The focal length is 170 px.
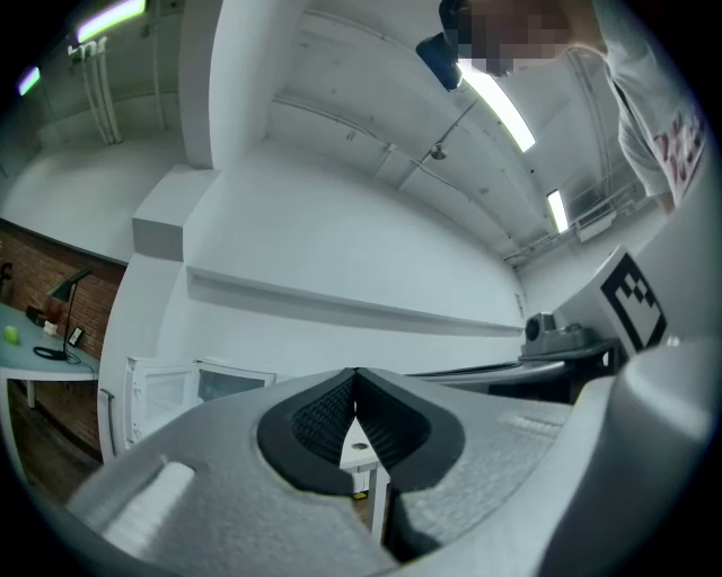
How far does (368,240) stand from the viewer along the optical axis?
4.603 ft

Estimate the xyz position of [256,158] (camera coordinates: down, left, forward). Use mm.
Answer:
(-1180, 943, 1199)

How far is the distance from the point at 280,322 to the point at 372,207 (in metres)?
1.345

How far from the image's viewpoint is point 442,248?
194.7 centimetres

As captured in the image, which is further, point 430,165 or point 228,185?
point 430,165

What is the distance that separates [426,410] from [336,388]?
49 millimetres

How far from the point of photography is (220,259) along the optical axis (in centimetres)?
82.4

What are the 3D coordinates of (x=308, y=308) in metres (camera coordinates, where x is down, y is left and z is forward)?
(0.149, 0.348, 1.129)

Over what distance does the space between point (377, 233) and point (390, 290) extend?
0.543 metres

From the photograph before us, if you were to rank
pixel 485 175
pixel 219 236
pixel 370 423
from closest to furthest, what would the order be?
1. pixel 370 423
2. pixel 219 236
3. pixel 485 175

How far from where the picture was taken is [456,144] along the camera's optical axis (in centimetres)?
153.8

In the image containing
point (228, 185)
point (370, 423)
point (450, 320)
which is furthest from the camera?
point (450, 320)

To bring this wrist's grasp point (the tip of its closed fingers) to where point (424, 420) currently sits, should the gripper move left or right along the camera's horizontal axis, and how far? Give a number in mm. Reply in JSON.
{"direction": "right", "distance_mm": 18}

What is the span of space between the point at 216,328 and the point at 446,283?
6.587 ft

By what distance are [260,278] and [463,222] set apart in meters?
2.952

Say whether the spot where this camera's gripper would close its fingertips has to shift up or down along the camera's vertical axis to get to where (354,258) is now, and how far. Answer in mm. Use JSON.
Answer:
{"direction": "up", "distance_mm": 264}

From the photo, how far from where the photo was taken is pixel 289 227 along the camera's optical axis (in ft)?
3.633

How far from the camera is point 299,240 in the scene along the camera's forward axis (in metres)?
1.105

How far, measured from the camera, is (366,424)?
0.092 metres

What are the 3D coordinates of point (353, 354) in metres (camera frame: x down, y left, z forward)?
(0.479, 0.041, 1.147)

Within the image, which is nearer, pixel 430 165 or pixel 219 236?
pixel 219 236

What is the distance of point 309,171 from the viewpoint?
1415 millimetres

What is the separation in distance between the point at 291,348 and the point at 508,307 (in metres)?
3.393

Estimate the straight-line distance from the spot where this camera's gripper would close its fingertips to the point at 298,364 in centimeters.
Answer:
103.5

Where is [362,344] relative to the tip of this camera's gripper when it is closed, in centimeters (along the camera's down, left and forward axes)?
(37.0, -1.5, 109.6)

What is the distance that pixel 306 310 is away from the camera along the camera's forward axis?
1116 mm

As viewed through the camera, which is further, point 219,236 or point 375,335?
point 375,335
